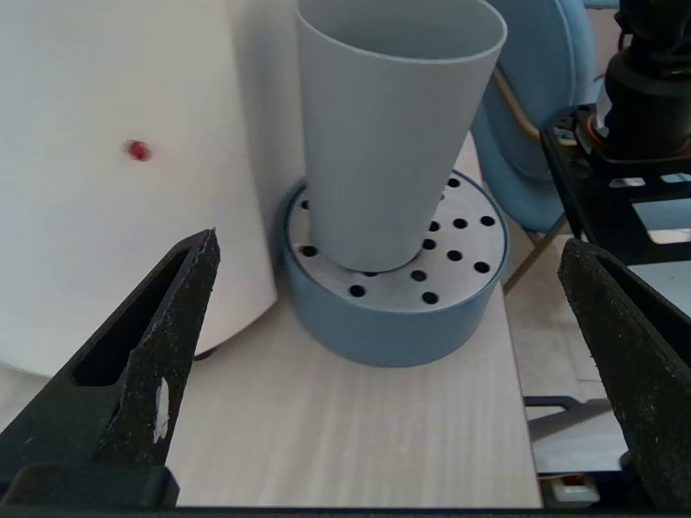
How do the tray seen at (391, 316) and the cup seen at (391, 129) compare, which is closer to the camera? The nearer one is the cup.
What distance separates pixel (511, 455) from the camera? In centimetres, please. I'd say 22.4 centimetres.
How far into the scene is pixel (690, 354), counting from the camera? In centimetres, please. It's 8.7 centimetres away.
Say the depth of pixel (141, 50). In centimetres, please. That's 14.3 centimetres.
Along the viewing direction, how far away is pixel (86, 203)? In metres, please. 0.166 metres, roughly.
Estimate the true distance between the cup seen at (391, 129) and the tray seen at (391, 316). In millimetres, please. Roughly 91 millimetres.
